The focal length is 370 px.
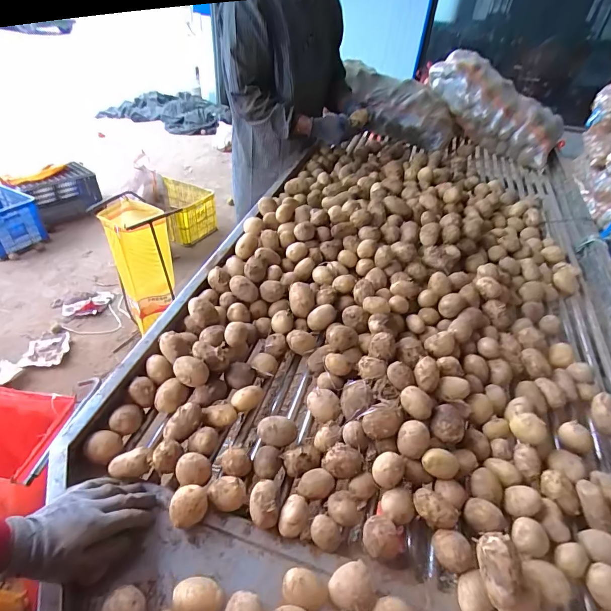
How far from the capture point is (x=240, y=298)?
847 mm

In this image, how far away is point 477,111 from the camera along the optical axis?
60.09 inches

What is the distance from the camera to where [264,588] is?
0.51 m

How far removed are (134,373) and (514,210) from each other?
1.21 metres

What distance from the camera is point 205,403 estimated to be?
67.8 centimetres

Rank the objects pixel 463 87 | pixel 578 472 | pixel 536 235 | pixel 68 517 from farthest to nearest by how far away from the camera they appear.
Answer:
pixel 463 87, pixel 536 235, pixel 578 472, pixel 68 517

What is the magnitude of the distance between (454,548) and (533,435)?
0.797ft

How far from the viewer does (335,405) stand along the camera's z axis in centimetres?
67.3

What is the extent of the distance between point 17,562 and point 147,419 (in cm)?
27.2

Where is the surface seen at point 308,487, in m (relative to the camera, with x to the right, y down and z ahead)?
(0.005, 0.284, 0.568)

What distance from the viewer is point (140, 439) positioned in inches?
25.70

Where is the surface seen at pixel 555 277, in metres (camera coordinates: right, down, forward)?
(0.675, -0.075, 0.986)

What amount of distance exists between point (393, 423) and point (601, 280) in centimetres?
79.3

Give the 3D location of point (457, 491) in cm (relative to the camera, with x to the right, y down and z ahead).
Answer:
(23.6, 29.0, 56.8)

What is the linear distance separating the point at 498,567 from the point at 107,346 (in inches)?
73.90

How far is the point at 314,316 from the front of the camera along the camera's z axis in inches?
31.44

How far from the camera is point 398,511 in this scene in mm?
549

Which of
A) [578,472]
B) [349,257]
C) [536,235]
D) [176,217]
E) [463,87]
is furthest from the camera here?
[176,217]

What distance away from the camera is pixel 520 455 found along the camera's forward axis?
2.043 ft

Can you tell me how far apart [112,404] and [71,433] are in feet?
0.24

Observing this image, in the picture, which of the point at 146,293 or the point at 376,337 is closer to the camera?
the point at 376,337

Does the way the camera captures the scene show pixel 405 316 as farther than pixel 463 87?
No

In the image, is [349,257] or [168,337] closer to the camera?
[168,337]
